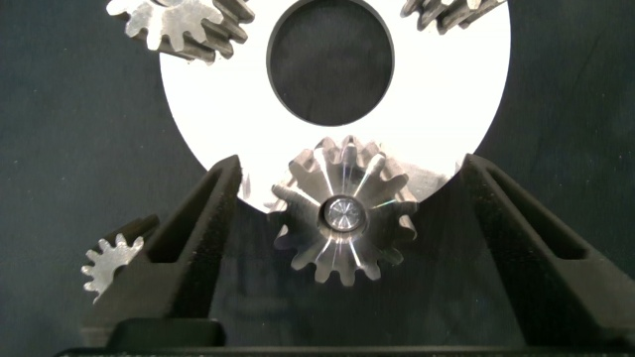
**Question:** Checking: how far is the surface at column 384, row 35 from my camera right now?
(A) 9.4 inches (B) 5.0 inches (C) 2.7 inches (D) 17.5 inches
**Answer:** B

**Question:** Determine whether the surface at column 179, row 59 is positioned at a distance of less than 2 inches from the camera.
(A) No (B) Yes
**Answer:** A

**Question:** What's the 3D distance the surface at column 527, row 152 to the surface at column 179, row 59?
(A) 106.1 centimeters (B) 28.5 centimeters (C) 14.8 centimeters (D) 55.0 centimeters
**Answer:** C

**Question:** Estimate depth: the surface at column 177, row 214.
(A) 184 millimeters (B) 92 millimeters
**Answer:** B

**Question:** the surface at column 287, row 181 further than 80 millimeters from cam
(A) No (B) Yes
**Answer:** B

